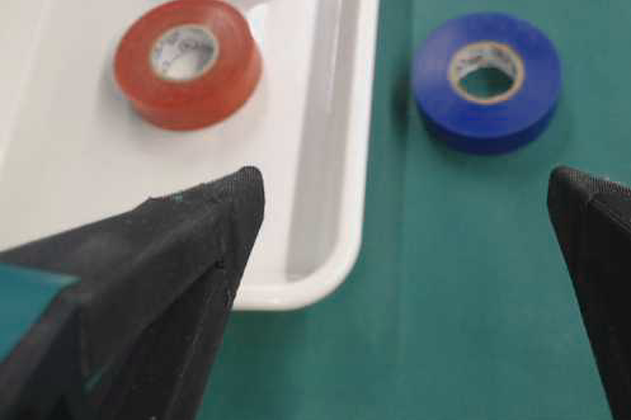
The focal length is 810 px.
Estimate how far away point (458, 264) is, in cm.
37.8
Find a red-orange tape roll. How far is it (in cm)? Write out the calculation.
Position in the image: (187, 60)
Opposite edges: (125, 95), (249, 33)
Apparent span = √((249 − 125)² + (95 − 33)²) = 139 px
True span ≈ 7.1 cm
Distance = focal length × true span / apparent span = 810 × 7.1 / 139 = 41.4 cm
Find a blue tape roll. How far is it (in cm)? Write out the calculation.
Position in the image: (480, 126)
Opposite edges: (413, 83), (560, 83)
Apparent span = 560 − 413 = 147 px
True span ≈ 7.3 cm
Distance = focal length × true span / apparent span = 810 × 7.3 / 147 = 40.2 cm
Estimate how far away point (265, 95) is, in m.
0.433
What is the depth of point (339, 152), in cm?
38.3
